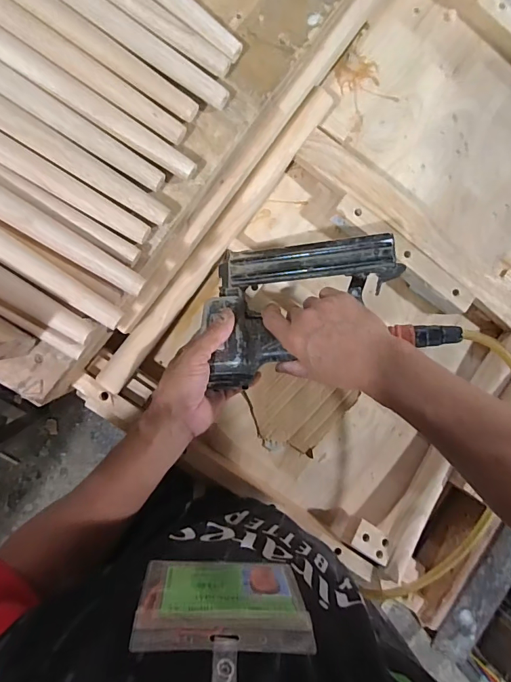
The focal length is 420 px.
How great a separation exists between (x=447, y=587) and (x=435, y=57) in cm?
72.4

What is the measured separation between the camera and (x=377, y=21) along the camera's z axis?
0.59 metres

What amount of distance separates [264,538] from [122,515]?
144 mm

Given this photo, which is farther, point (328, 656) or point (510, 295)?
point (510, 295)

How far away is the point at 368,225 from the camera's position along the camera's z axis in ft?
1.81

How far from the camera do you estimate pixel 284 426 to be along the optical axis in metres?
0.58

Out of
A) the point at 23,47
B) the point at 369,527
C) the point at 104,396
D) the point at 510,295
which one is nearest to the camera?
the point at 23,47

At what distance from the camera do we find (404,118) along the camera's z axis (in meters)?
0.60

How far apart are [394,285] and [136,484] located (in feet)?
1.41

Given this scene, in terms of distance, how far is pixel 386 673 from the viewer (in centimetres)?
25.8

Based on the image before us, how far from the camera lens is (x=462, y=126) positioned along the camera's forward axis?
613 millimetres

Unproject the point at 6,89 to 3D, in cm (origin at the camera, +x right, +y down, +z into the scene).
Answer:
(-21.1, -21.3, 35.8)

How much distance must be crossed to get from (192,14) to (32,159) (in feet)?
0.64

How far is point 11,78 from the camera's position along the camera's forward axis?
35.9 cm

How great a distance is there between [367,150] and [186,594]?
572mm

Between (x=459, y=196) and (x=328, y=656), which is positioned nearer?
(x=328, y=656)

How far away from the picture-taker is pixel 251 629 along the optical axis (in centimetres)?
23.9

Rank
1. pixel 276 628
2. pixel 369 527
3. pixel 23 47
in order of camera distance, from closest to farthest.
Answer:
pixel 276 628 → pixel 23 47 → pixel 369 527

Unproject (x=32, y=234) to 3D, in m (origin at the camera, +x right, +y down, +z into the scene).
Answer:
(-0.184, -0.088, 0.349)

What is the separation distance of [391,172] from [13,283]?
502 millimetres

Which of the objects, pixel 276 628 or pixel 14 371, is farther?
pixel 14 371

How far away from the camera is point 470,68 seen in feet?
2.00

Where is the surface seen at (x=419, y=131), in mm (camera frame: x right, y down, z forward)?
(234, -298, 603)
